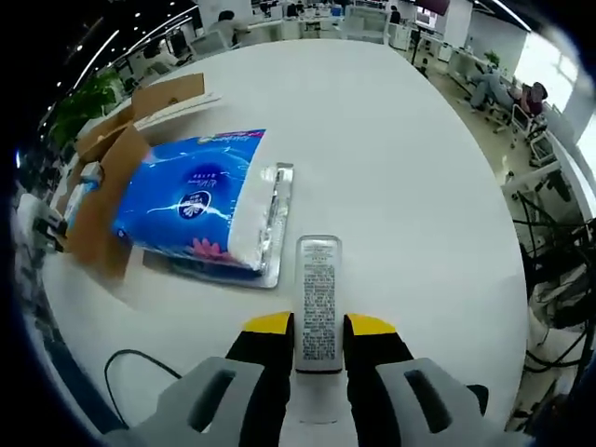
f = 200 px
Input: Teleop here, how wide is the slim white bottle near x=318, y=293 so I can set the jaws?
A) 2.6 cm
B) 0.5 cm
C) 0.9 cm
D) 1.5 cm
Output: A
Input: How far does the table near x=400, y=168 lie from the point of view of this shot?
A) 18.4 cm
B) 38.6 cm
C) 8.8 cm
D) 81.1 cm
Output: A
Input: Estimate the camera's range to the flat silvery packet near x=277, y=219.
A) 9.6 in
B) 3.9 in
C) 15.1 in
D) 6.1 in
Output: D
